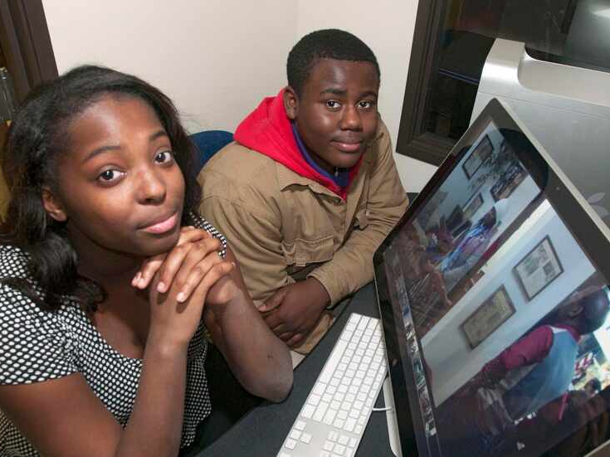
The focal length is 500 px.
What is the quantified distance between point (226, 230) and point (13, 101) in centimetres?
68

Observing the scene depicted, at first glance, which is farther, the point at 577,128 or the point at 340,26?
the point at 340,26

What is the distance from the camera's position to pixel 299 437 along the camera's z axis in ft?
2.83

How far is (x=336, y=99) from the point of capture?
1.25 m

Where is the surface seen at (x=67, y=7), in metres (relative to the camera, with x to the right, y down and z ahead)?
(-0.61, -0.57, 1.29)

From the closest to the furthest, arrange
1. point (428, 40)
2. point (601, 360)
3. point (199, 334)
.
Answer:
point (601, 360)
point (199, 334)
point (428, 40)

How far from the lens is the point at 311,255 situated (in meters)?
1.41

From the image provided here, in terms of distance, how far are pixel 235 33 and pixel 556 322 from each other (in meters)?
1.58

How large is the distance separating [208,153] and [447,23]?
37.3 inches

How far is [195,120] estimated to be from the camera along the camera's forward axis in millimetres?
1804

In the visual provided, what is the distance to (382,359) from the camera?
1.02m

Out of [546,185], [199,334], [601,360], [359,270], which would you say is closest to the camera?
[601,360]

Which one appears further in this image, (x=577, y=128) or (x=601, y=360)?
(x=577, y=128)

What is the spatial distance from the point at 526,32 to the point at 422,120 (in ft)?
1.49

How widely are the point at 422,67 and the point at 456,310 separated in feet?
4.17

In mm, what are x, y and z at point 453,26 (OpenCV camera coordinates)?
(523, -710, 1761)

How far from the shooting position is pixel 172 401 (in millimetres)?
799

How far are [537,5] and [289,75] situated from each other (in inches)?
36.1

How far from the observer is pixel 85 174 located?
735 mm

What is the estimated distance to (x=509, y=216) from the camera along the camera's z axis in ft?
2.36

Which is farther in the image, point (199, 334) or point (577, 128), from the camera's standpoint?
point (199, 334)

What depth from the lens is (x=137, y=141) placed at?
75 cm

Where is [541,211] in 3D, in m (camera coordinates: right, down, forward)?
(0.31, -0.02, 0.65)
